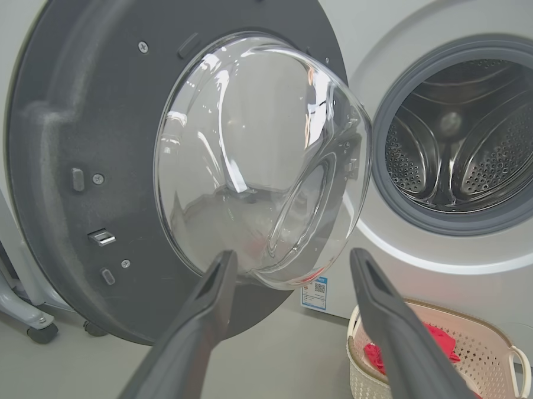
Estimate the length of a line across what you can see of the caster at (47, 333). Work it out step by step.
Physical size ≈ 6.4 cm
Opposite edges: (29, 337), (57, 331)
Apparent size = √((57 − 29)² + (337 − 331)²) = 29 px
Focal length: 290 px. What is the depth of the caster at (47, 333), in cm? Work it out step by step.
Distance = focal length × physical size / apparent size = 290 × 6.4 / 29 = 64.0 cm
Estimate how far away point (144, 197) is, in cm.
23.0
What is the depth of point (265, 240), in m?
0.272
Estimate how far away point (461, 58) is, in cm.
42.9
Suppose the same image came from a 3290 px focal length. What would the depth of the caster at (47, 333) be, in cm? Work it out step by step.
Distance = focal length × physical size / apparent size = 3290 × 6.4 / 29 = 726.1 cm
